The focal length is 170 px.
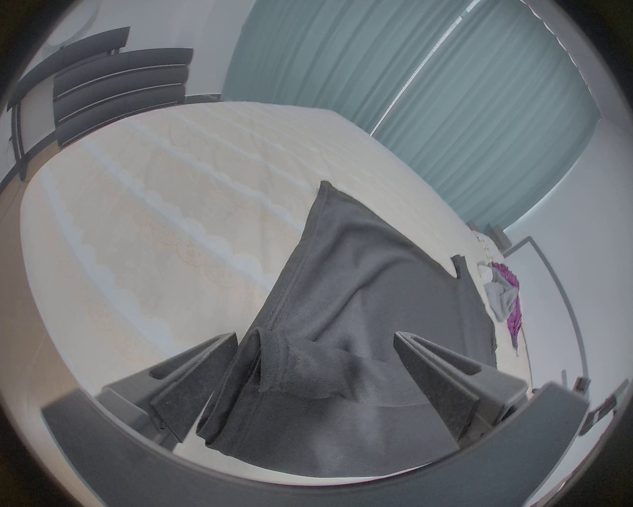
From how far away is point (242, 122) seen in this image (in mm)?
283

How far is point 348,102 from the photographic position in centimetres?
111.2

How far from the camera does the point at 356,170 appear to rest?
1.254ft

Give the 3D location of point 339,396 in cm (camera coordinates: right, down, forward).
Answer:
(1.8, 10.9, 10.6)

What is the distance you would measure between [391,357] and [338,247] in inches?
5.02

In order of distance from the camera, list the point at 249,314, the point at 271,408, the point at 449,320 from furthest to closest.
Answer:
the point at 449,320, the point at 249,314, the point at 271,408

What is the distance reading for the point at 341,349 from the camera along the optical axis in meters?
0.128

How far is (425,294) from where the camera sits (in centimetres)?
23.3

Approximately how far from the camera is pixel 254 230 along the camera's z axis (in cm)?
15.5

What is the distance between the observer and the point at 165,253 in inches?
4.08

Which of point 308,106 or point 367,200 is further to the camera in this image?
point 308,106

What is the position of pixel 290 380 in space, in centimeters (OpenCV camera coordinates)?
(-1.7, 8.2, 9.4)

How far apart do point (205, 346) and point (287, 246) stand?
11.3 centimetres

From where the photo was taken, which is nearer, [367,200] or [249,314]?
[249,314]

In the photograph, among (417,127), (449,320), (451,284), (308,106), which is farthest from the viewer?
(308,106)

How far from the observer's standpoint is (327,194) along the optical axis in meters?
0.237

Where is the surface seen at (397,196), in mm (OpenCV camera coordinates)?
(222, -154, 430)

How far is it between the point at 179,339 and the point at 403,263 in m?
0.273

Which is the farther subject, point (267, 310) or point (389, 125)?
point (389, 125)

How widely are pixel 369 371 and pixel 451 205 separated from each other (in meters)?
1.848

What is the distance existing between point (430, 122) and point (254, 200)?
160.7 cm

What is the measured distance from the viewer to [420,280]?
244 mm

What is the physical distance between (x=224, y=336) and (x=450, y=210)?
4.653 feet
